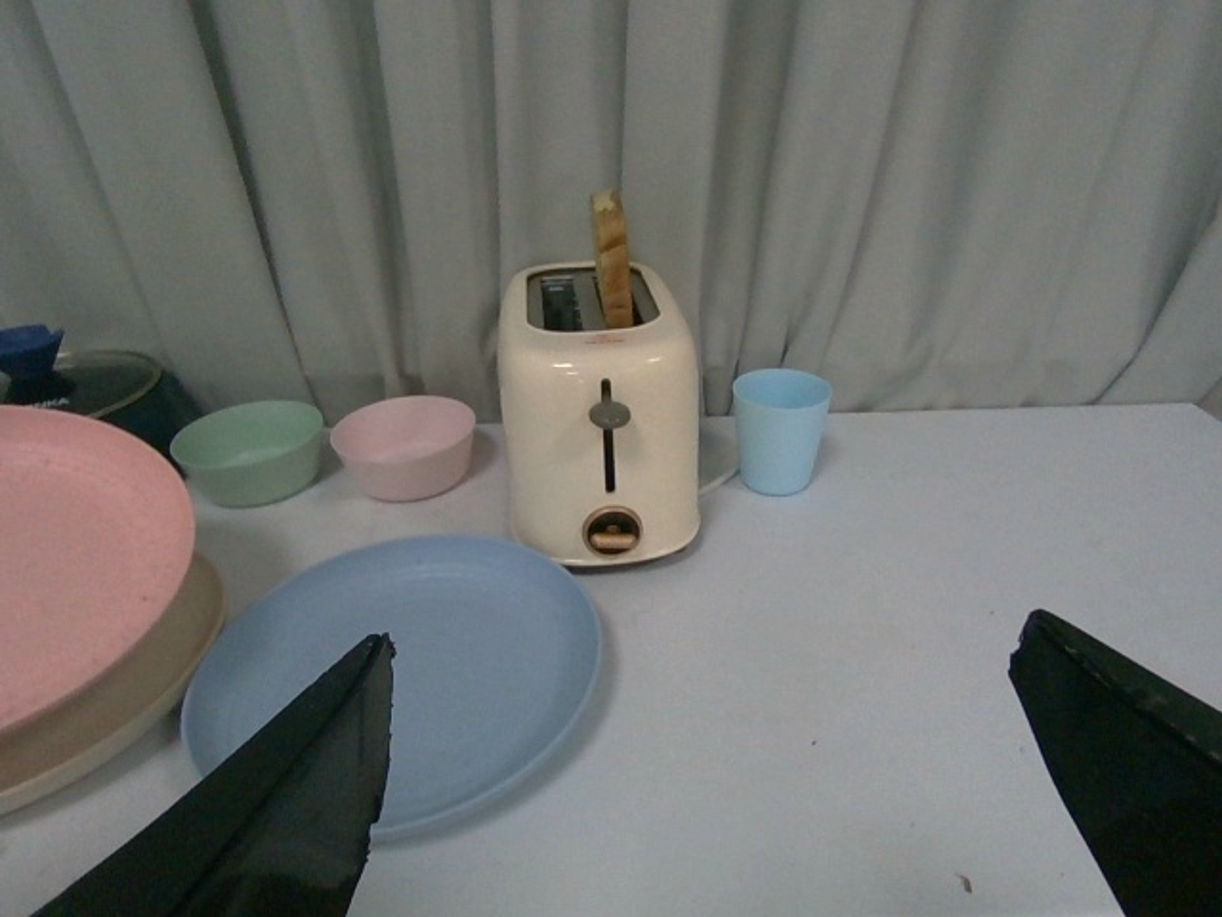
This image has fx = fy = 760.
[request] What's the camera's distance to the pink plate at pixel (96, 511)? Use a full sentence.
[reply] Relative to the camera, the pink plate at pixel (96, 511) sits at a depth of 438 millimeters.
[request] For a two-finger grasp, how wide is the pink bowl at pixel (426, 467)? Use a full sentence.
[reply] The pink bowl at pixel (426, 467) is roughly 114 millimeters across.
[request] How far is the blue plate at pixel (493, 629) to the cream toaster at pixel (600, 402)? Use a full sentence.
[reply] The Euclidean distance from the blue plate at pixel (493, 629) to the cream toaster at pixel (600, 402) measures 159 millimeters.
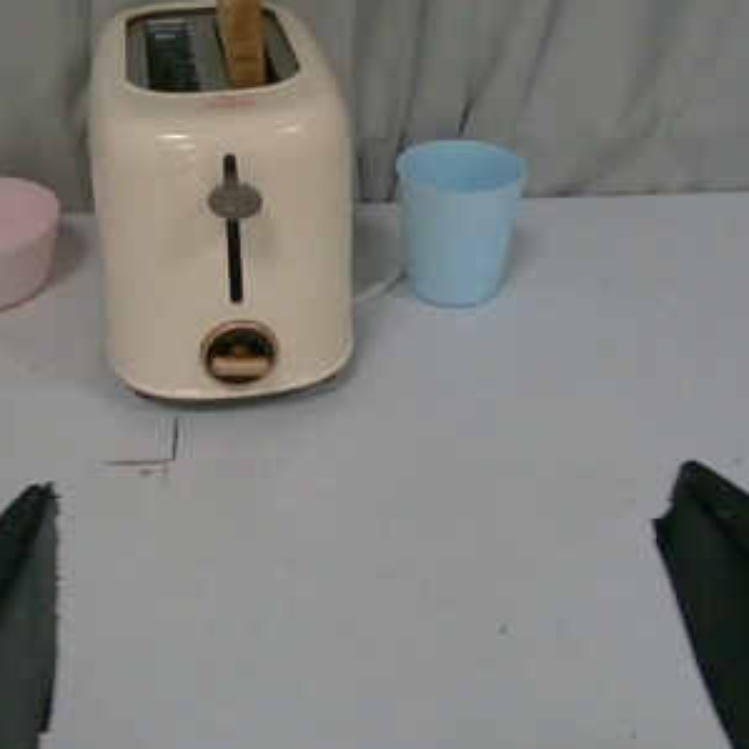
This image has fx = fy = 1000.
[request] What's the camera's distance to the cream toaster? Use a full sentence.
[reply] Relative to the camera, the cream toaster sits at a depth of 462 millimeters.
